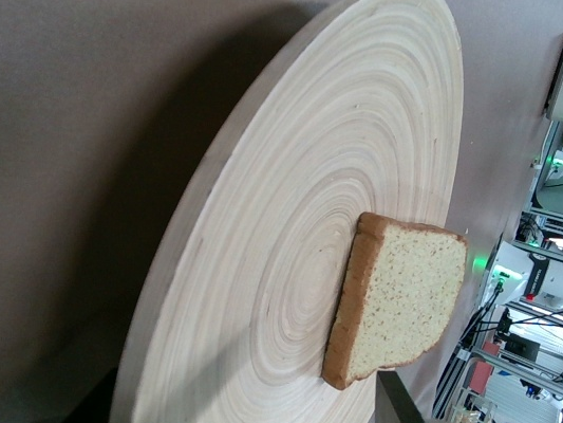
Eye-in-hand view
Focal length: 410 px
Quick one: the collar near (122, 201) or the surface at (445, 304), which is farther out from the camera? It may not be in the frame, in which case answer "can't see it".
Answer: can't see it
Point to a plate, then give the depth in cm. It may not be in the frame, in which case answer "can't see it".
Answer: (289, 231), 19.1 cm
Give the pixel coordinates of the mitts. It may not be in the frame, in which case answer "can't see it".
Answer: can't see it
